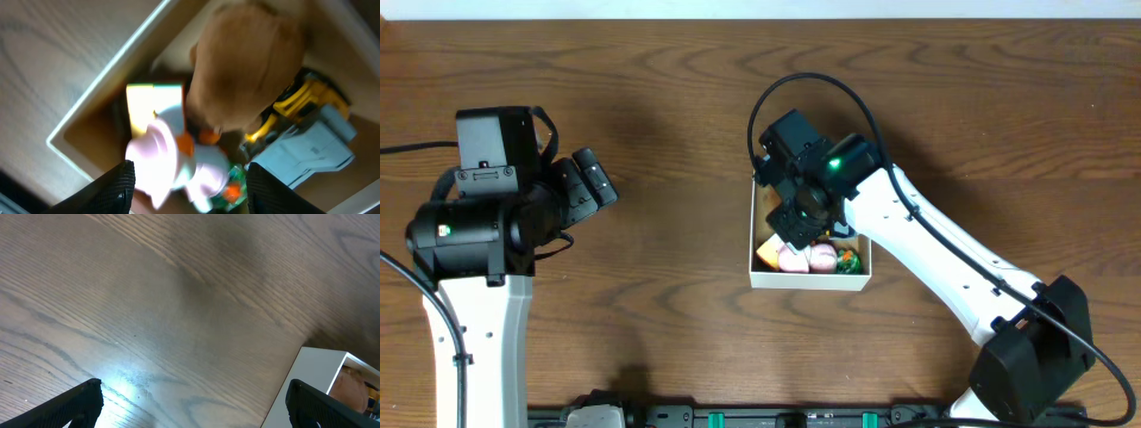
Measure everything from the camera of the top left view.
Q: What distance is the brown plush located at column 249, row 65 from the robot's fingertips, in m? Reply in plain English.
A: The gap from the gripper tips to the brown plush located at column 249, row 65 is around 0.08 m.
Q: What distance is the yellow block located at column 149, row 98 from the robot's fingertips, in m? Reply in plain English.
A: The gap from the gripper tips to the yellow block located at column 149, row 98 is around 0.09 m.
